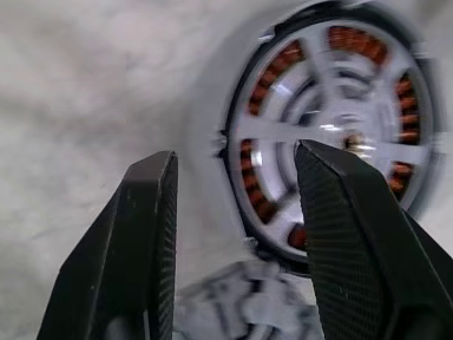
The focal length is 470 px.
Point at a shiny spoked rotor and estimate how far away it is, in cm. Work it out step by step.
Location: (339, 78)
Edge pixels: (230, 180), (429, 72)
Size in pixels = √((429 − 230)² + (180 − 72)²) = 226 px
Actual size ≈ 8.4 cm
Distance = focal length × actual size ÷ size in pixels = 470 × 8.4 ÷ 226 = 17.5 cm
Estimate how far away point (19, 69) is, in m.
0.147
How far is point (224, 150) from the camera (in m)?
0.163
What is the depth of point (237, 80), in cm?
16.3
